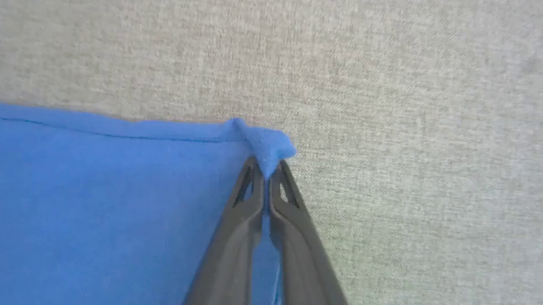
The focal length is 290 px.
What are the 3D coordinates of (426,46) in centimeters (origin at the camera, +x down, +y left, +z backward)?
(-4.4, -6.4, -11.8)

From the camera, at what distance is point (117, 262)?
0.333ft

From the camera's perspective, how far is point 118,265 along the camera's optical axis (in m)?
0.102

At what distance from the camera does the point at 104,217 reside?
10.0 centimetres

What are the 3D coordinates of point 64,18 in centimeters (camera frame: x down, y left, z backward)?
(-5.2, 8.1, -10.2)

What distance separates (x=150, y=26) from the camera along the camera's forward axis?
105 mm

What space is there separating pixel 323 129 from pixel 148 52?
0.074 metres

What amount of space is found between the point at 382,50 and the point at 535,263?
112 mm

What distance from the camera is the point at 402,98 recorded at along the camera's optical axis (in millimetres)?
116

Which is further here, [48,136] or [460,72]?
[460,72]

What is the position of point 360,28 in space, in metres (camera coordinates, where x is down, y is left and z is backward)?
(-0.050, -0.036, -0.115)

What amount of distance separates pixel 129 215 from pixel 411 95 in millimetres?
118

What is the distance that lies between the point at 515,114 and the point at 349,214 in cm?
8.3

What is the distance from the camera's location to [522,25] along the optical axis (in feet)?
0.405

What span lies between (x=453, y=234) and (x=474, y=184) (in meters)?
0.022

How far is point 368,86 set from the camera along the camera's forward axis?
11.4 centimetres

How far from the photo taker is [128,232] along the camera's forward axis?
0.101 m

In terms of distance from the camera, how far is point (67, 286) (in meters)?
0.100

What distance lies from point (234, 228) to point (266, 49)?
71 millimetres
